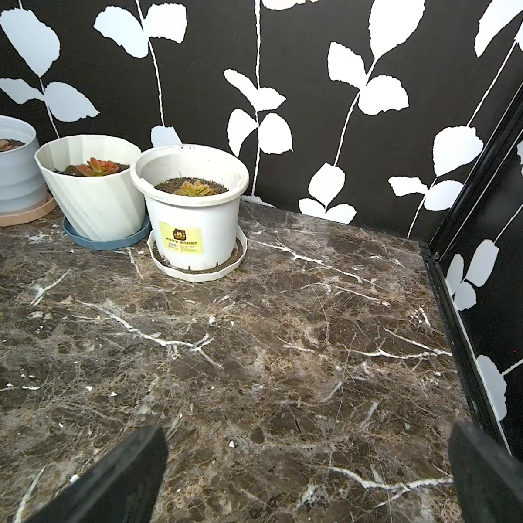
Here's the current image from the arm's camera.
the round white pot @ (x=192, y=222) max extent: 7.7 inches
